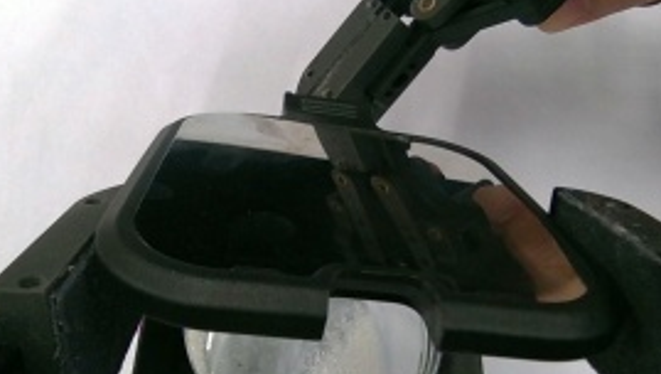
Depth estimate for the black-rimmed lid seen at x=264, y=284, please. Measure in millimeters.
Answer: Approximately 69 mm
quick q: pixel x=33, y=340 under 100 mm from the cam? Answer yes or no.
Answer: Yes
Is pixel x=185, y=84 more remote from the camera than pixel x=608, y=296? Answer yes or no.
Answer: Yes
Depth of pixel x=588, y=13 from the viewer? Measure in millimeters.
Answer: Approximately 160 mm
